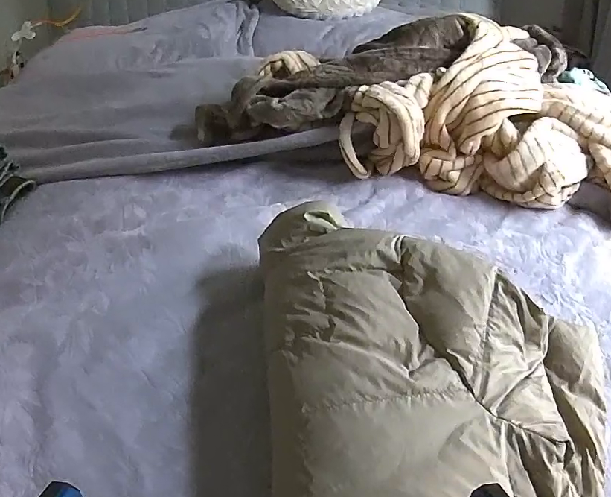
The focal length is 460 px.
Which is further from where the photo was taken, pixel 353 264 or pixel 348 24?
pixel 348 24

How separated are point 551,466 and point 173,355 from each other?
15.34 inches

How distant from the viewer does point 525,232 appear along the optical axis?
65.3cm

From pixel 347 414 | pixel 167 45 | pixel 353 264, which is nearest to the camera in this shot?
pixel 347 414

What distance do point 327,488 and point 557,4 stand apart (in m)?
1.918

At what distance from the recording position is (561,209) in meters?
0.704

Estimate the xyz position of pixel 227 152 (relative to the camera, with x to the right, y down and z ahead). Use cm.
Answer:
(-12.3, -15.9, 73.3)

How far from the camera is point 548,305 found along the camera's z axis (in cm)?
54.2

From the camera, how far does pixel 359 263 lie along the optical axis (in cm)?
44.1

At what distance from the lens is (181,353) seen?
1.566 feet

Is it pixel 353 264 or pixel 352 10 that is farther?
pixel 352 10

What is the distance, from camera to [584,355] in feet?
1.263

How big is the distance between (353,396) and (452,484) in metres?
0.104

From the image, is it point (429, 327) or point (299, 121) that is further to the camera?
point (299, 121)

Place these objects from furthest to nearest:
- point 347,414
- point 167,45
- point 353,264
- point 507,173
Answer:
point 167,45 → point 507,173 → point 353,264 → point 347,414

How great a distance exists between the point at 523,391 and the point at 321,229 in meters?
0.261

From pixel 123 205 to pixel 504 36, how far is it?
28.02 inches

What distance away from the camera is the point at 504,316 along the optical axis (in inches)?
15.36

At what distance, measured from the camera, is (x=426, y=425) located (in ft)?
1.045

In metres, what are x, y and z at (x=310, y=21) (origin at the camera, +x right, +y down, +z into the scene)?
(0.027, -0.711, 1.313)

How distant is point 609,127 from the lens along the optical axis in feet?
2.158

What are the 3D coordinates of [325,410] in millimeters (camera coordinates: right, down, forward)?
(16, 123, 339)

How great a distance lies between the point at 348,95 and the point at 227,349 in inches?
16.77
